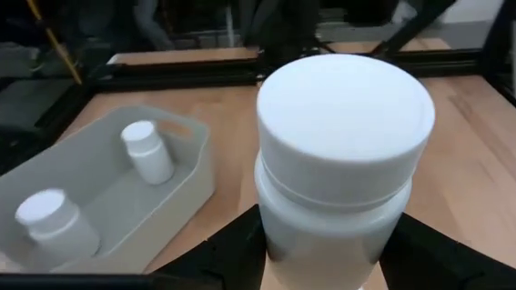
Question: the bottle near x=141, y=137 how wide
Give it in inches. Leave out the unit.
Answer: 1.5

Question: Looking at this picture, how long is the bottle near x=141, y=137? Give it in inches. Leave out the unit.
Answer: 3.0

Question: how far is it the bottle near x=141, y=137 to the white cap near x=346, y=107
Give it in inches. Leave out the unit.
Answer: 12.1

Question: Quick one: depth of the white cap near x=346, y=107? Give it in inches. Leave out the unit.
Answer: 2.3

